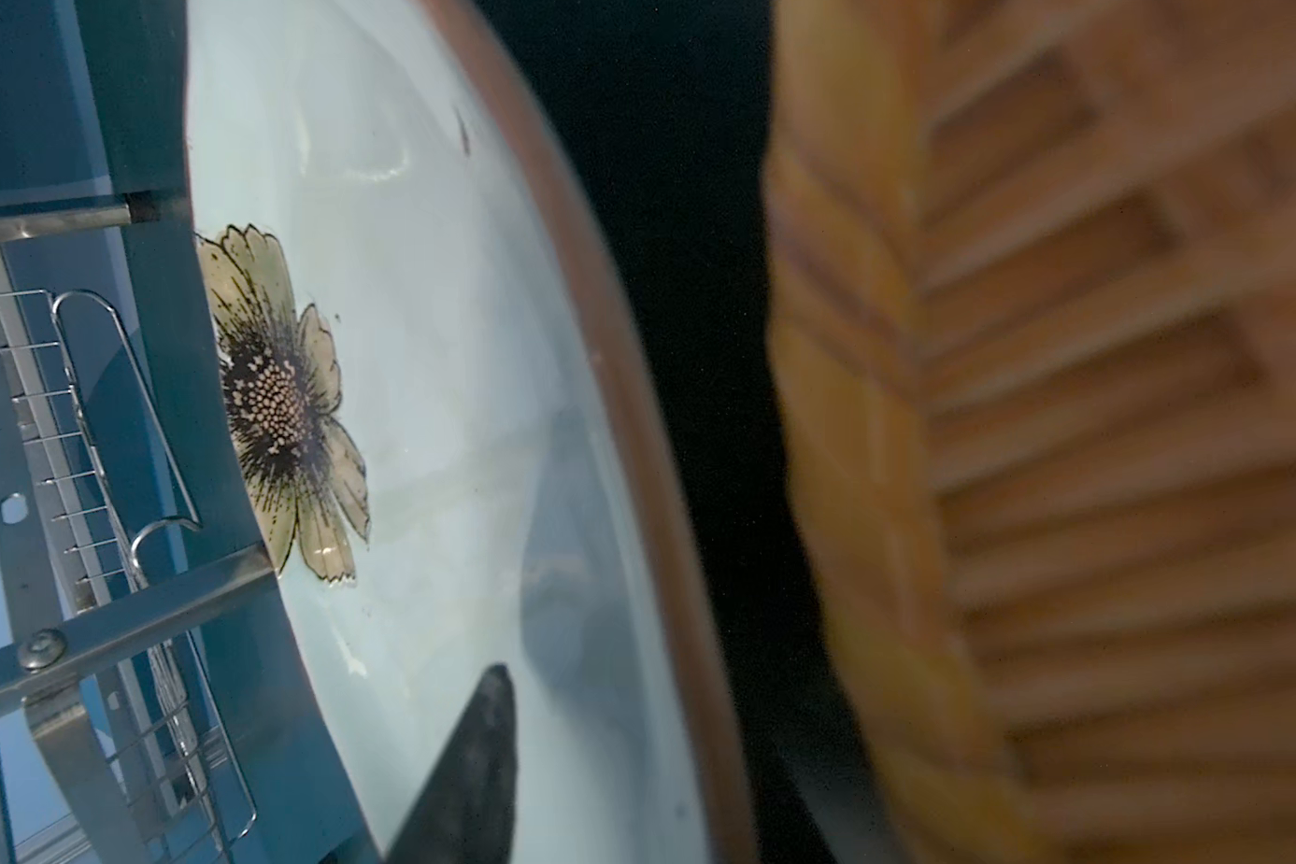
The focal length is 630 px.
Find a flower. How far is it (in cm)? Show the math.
Location: (276, 350)
Edge pixels: (240, 229), (332, 581)
Size in pixels = √((332 - 240)² + (581 - 229)²) = 364 px
Physical size ≈ 9.5 cm
Distance = focal length · physical size / size in pixels = 630 · 9.5 / 364 = 16.4 cm
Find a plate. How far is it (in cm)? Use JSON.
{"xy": [449, 436], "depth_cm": 12.0}
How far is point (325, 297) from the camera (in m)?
0.15
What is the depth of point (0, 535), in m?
0.20
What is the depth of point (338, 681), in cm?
18.4
